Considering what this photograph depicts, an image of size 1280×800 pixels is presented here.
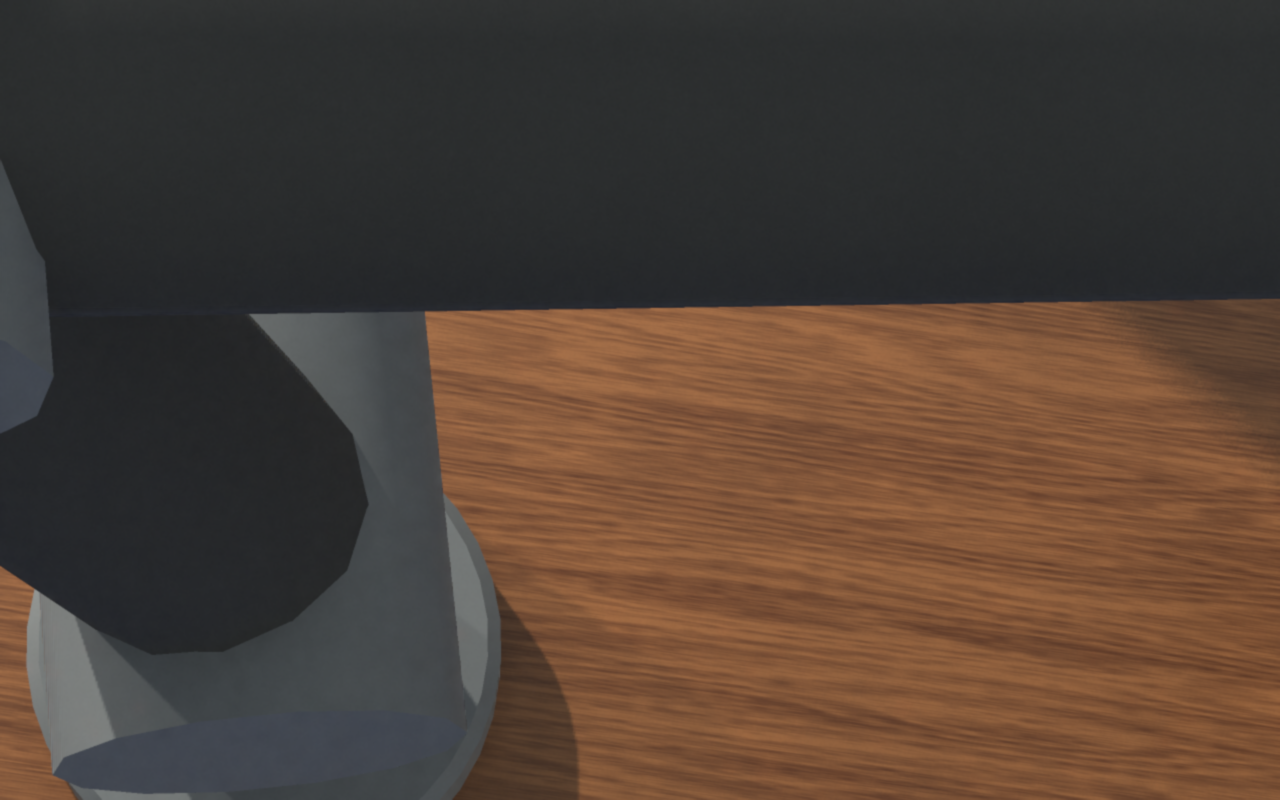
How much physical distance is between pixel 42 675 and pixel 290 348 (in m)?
0.21

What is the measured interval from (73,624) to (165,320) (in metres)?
0.21

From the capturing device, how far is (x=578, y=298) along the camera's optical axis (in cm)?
70.5

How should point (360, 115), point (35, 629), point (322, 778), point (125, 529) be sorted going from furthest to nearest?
point (35, 629), point (322, 778), point (125, 529), point (360, 115)

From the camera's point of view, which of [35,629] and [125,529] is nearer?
[125,529]

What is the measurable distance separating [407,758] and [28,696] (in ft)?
0.61

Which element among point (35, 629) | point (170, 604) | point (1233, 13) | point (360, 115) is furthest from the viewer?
point (35, 629)

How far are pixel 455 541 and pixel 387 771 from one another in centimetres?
7.3

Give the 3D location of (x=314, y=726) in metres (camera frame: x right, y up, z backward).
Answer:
(-0.083, -0.083, -0.986)

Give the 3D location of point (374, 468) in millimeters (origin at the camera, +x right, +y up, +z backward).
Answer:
(-68, -18, -996)

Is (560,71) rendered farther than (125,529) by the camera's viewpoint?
No

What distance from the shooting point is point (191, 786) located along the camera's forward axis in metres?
1.05

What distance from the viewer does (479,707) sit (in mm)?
1157

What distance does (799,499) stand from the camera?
121.4 cm

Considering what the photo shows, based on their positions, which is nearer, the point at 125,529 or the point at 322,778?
the point at 125,529

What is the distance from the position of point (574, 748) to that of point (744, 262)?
0.50 metres

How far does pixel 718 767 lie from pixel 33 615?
0.21 metres

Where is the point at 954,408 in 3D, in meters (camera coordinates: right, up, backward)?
(0.099, -0.003, -1.224)

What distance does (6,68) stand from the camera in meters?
0.64

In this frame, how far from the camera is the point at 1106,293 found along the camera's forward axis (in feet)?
2.44

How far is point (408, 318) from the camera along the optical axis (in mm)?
1025

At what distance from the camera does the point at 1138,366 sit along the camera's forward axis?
123.1cm

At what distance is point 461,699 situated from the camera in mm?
1017
